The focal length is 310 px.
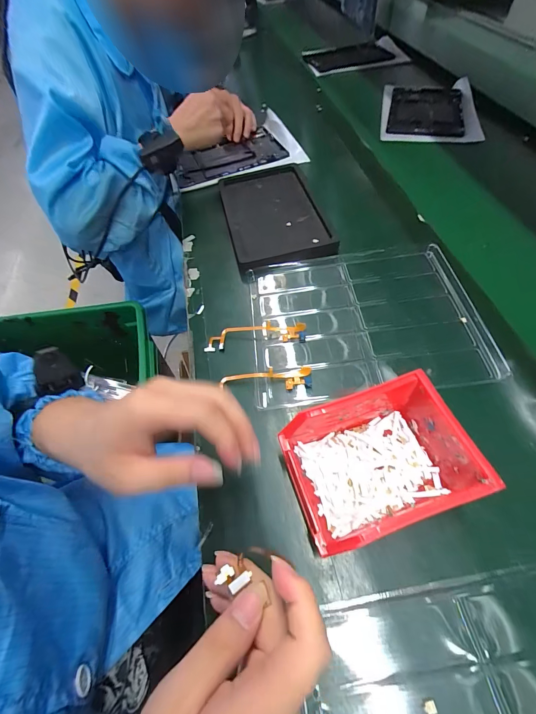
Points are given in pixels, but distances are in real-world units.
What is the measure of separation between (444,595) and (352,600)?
0.234 ft

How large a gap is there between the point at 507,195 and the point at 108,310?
0.938 metres

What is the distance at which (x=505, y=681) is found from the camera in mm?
214

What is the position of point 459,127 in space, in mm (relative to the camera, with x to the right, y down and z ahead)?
(405, -487, 651)

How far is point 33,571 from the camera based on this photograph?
0.240 meters

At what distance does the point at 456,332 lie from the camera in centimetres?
37.1

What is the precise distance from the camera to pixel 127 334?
0.718 metres

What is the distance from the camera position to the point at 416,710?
0.701 ft

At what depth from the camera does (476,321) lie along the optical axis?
391mm

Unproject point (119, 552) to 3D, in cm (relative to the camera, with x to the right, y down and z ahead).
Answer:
(-17.3, 22.8, 35.8)

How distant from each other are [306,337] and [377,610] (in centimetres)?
27.0

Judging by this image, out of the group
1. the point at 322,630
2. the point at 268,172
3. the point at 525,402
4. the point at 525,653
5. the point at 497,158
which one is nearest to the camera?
the point at 322,630

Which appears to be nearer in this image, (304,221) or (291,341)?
(291,341)

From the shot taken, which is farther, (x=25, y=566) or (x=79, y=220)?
(x=79, y=220)

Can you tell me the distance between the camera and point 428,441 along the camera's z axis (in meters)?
0.283

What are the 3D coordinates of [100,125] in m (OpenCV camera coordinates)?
(-0.278, -0.384, 0.510)

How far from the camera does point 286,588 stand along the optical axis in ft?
0.507

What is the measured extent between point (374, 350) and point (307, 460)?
160 mm

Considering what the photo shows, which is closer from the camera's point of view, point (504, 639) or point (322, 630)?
point (322, 630)

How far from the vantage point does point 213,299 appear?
0.447 meters

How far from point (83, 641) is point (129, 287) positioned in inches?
28.24

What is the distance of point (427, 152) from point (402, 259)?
0.432 metres

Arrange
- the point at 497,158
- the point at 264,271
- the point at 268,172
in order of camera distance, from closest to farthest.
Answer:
the point at 264,271 → the point at 268,172 → the point at 497,158
